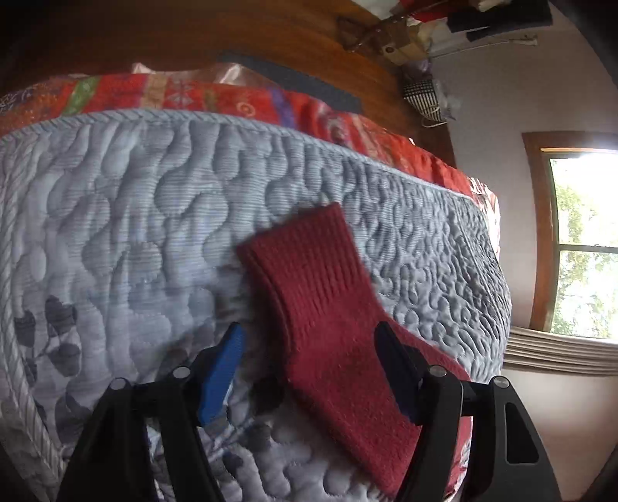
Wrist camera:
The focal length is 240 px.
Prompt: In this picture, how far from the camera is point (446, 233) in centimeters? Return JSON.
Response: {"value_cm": 28.6}

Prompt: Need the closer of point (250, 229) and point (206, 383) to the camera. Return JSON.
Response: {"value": "point (206, 383)"}

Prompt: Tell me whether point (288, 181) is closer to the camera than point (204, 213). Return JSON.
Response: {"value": false}

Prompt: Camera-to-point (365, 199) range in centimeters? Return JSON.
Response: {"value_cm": 18.0}

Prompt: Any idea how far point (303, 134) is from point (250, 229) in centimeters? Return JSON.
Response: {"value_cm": 8.0}

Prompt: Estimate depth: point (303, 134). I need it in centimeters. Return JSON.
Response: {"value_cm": 14.8}

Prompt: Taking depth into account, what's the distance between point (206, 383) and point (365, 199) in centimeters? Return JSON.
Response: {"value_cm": 16.6}

